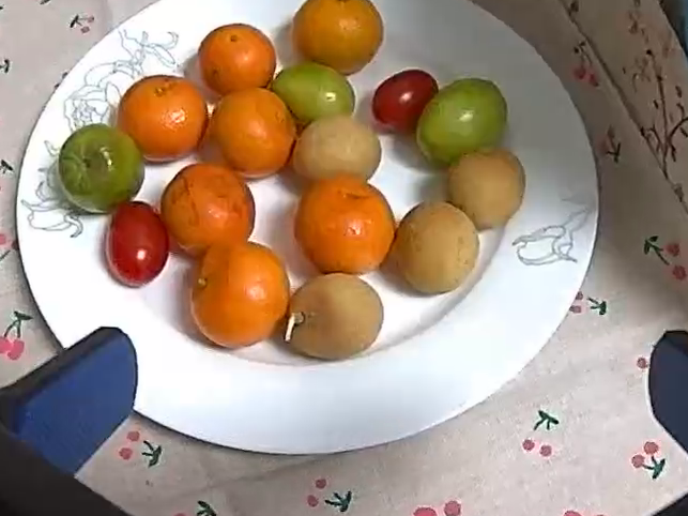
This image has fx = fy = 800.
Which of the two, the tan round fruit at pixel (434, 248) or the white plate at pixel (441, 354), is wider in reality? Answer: the white plate
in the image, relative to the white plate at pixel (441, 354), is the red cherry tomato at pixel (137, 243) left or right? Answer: left
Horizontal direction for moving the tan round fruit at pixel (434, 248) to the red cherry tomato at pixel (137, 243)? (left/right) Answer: left
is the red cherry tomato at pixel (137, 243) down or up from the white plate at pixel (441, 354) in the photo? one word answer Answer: up
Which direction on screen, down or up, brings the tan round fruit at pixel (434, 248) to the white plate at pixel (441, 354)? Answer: down
